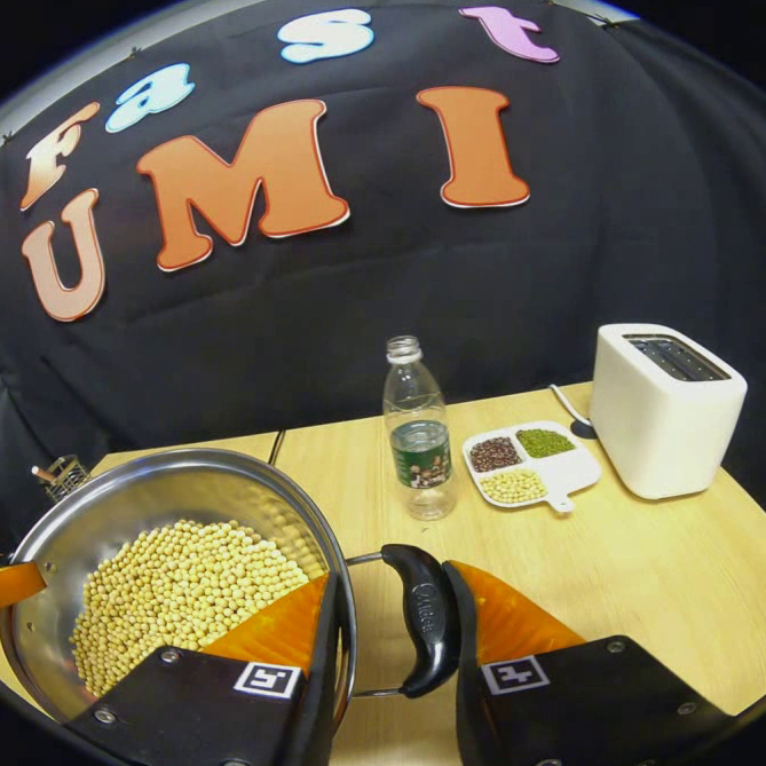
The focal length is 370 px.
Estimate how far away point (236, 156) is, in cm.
47.1
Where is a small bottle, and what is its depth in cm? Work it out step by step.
Location: (416, 425)
Edges: (386, 431), (446, 424)
Size in pixels = sqrt((446 - 386)^2 + (431 - 424)^2) = 60 px
True size: about 6.2 cm
Distance = focal length * true size / size in pixels = 370 * 6.2 / 60 = 38.2 cm
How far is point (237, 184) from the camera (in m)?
0.505
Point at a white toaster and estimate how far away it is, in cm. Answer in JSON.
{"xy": [665, 387], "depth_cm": 28.3}
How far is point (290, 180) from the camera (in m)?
0.513
